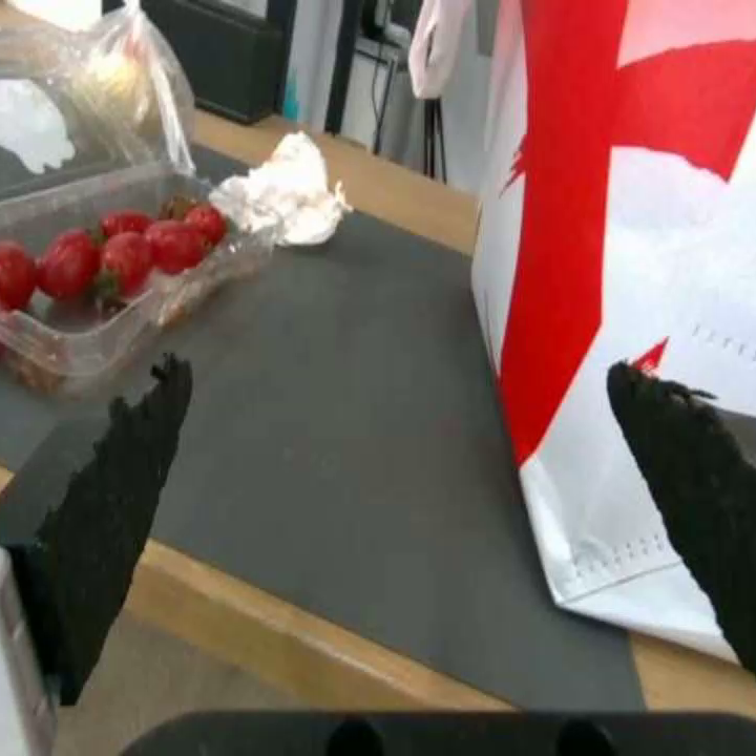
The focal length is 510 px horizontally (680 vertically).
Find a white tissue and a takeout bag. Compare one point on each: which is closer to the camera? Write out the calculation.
White tissue: at (288, 187), depth ≈ 42.2 cm
Takeout bag: at (673, 218), depth ≈ 17.4 cm
Comparison: 17.4 < 42.2
Answer: takeout bag
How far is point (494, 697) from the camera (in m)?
0.183
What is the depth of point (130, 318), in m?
0.246
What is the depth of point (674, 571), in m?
0.197
